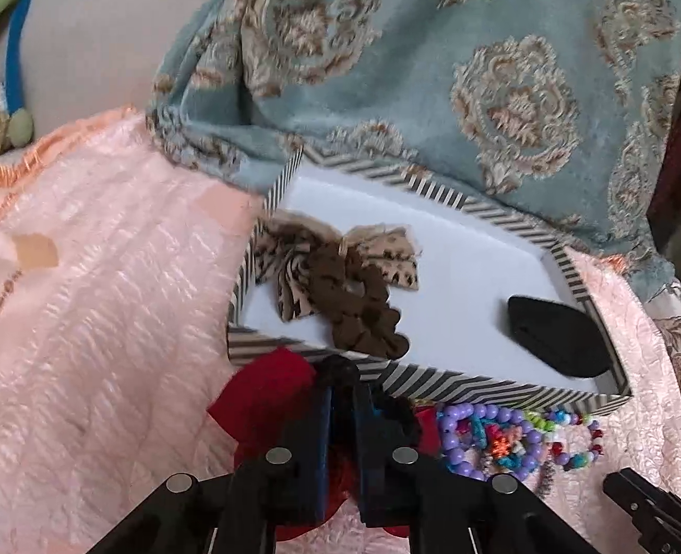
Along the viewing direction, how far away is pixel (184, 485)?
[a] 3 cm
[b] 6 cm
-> b
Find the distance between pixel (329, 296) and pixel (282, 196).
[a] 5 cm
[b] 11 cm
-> b
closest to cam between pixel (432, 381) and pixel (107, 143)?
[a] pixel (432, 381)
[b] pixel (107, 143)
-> a
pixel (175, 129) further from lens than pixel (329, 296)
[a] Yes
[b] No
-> a
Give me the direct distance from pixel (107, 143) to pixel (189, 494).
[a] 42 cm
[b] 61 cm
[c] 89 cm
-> a
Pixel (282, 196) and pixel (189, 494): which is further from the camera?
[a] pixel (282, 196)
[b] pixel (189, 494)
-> a
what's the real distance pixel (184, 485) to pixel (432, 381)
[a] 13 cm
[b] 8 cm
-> a
